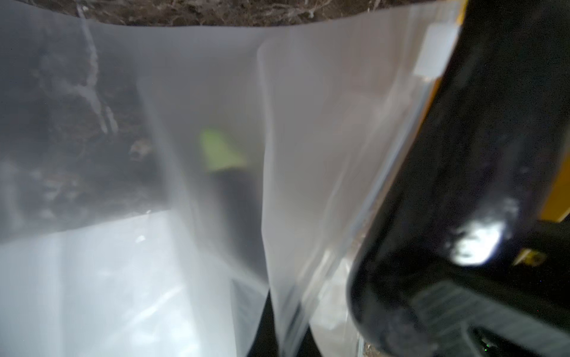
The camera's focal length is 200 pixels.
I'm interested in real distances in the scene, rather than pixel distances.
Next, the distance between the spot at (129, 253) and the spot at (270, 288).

11.2 centimeters.

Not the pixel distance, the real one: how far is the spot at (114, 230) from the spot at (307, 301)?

15.5 centimeters.

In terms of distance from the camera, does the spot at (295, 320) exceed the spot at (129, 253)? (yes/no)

No.

